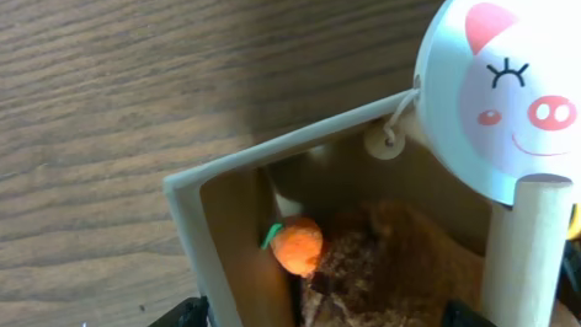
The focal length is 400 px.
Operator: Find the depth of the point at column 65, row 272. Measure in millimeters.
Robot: ~209 mm
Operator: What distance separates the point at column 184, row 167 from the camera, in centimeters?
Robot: ~19.8 cm
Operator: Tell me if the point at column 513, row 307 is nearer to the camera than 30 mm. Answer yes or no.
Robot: no
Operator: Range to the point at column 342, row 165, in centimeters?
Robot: ~18.1 cm
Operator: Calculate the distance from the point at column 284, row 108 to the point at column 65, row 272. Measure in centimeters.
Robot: ~14.0 cm
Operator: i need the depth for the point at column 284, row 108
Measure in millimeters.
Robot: ~190 mm
